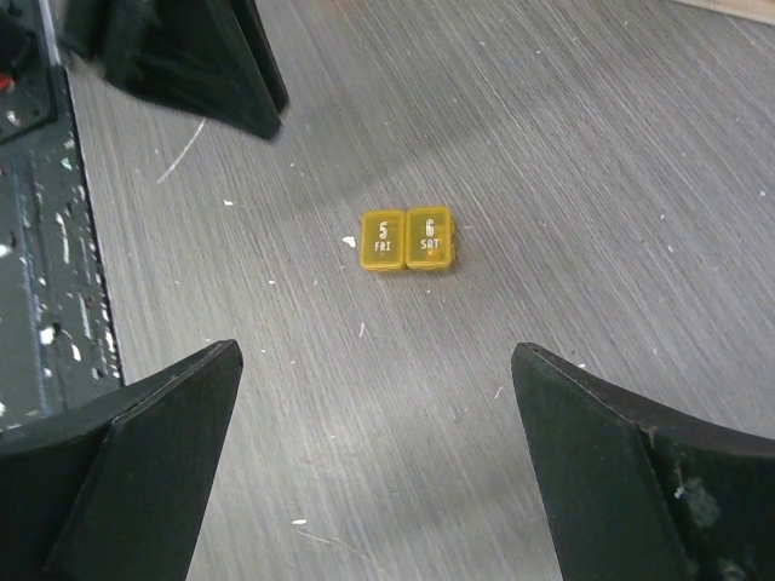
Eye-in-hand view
Estimate the physical length of the yellow pill box at x=429, y=224 from the picture.
A) 4.1 cm
B) 1.9 cm
Answer: A) 4.1 cm
